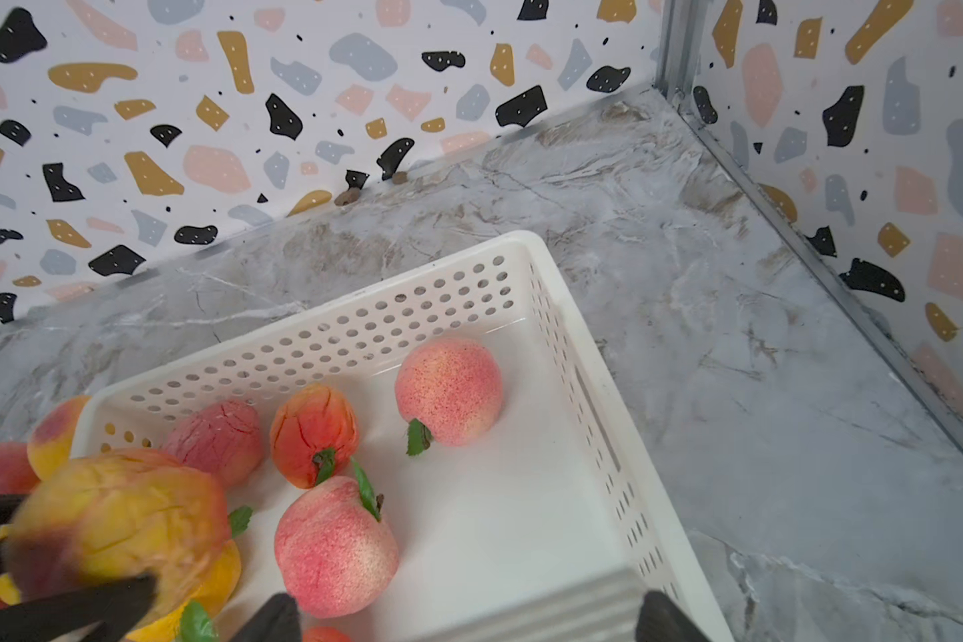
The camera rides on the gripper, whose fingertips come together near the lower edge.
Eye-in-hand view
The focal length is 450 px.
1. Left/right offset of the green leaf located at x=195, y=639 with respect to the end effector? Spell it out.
left by fifteen centimetres
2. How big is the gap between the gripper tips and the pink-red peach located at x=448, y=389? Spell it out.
nineteen centimetres
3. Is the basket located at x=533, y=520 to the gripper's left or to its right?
right
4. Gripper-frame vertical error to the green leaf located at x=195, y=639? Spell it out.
down by fifteen centimetres
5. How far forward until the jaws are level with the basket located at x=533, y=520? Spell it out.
sixteen centimetres
